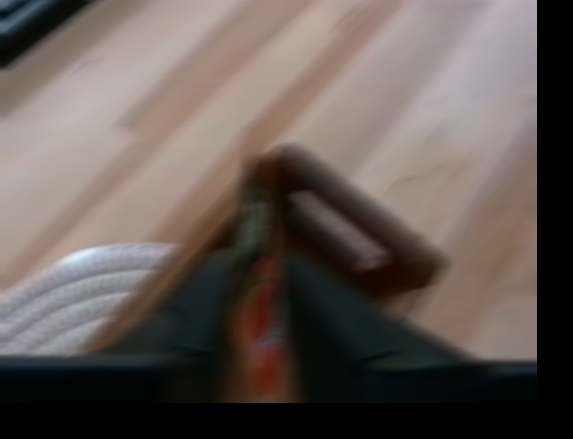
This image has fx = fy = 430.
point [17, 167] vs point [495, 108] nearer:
point [17, 167]
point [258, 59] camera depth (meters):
0.250
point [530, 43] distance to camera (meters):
0.288
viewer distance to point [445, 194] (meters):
0.239
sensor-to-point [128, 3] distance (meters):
0.249
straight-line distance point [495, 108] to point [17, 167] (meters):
0.270
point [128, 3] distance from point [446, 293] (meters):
0.240
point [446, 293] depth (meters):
0.219
